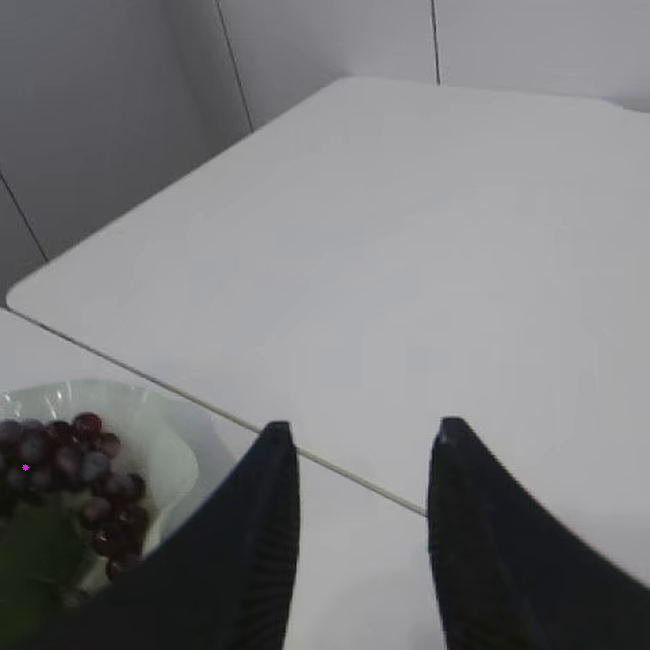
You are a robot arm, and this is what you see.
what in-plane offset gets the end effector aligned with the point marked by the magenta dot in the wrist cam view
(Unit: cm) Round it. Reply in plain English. Jog 21cm left and 20cm down.
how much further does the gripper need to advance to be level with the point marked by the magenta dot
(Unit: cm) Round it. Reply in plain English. Close to 25cm.
